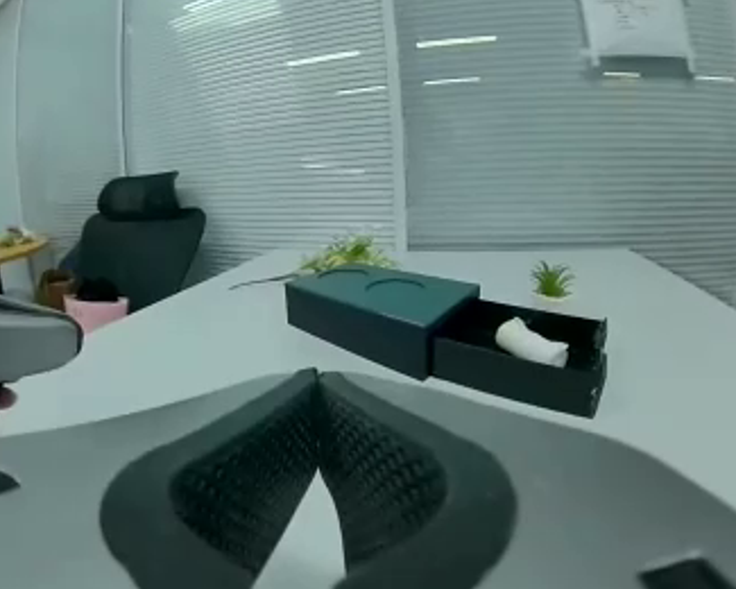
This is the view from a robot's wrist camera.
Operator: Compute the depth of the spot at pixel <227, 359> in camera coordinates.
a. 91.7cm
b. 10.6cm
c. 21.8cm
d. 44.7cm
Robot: d
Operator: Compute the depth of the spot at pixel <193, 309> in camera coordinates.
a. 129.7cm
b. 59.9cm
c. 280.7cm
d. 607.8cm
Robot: b
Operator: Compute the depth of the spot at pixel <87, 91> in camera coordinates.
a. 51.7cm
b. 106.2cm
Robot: b
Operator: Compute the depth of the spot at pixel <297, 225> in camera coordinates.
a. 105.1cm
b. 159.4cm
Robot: a
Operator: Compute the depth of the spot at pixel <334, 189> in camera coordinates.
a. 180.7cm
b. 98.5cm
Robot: b
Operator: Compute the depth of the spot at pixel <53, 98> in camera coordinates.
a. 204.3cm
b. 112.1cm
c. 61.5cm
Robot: b
